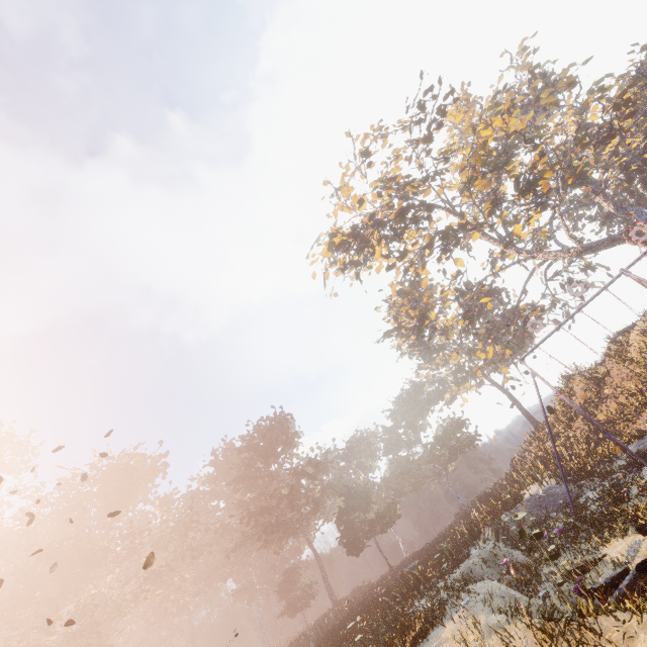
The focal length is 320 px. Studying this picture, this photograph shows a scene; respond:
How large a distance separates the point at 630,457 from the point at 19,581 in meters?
51.4

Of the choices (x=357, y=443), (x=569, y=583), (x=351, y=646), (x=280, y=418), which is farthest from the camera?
(x=357, y=443)

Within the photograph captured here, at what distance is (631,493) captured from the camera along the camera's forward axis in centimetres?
1183

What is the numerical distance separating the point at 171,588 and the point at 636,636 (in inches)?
2567

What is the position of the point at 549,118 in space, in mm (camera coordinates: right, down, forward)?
(16064, -14555, 23000)

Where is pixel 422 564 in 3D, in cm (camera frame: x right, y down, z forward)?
(655, 1602, 2150)

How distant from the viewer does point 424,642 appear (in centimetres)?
883

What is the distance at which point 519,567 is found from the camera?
38.9ft

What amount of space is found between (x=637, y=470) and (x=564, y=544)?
5135mm

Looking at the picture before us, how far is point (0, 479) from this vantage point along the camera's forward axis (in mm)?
8195

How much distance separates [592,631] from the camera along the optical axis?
5.29 meters

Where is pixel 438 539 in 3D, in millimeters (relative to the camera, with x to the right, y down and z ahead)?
(10447, 19651, 29453)

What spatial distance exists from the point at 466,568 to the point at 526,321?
24362 millimetres

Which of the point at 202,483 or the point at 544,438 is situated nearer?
the point at 544,438

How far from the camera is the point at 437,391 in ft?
160

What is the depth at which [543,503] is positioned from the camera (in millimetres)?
17500

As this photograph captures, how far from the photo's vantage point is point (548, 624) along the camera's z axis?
19.7 feet

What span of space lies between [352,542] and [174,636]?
5975cm

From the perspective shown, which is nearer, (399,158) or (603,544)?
(603,544)

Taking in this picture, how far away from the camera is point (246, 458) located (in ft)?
157

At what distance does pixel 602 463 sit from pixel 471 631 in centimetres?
1555

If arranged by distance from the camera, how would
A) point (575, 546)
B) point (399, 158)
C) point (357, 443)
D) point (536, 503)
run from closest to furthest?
1. point (575, 546)
2. point (536, 503)
3. point (399, 158)
4. point (357, 443)

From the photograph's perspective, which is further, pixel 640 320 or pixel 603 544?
pixel 640 320
